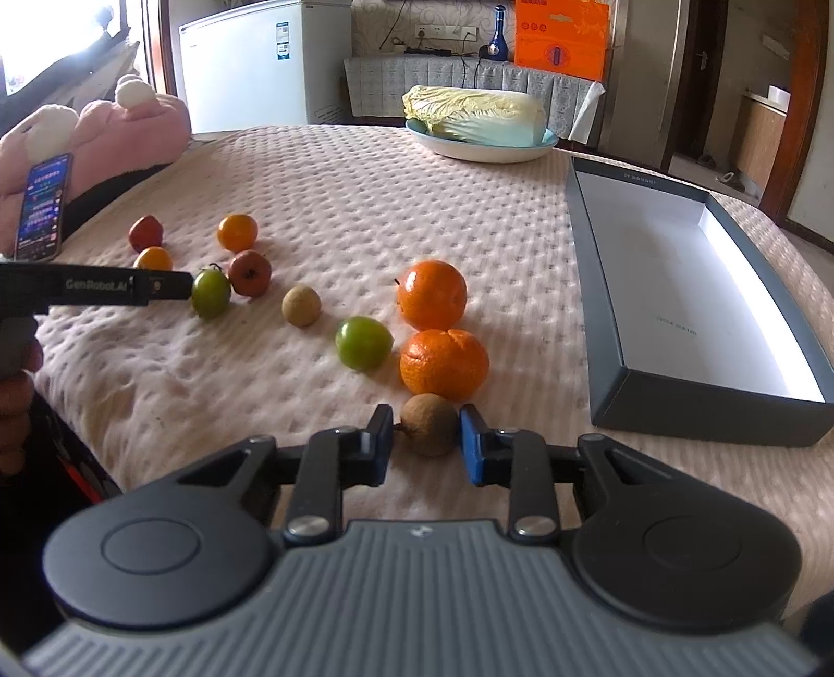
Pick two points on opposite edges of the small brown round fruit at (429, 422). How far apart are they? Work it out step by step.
True size ≈ 2.5 cm
Opposite edges: (429, 393), (429, 456)
Apparent size = 456 - 393 = 63 px
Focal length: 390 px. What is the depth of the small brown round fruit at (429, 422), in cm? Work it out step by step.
Depth = focal length * true size / apparent size = 390 * 2.5 / 63 = 15.5 cm
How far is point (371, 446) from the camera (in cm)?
9.8
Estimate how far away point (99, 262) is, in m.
0.269
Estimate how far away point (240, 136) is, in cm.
55.9
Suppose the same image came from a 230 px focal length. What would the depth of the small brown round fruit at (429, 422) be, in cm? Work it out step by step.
Depth = focal length * true size / apparent size = 230 * 2.5 / 63 = 9.1 cm
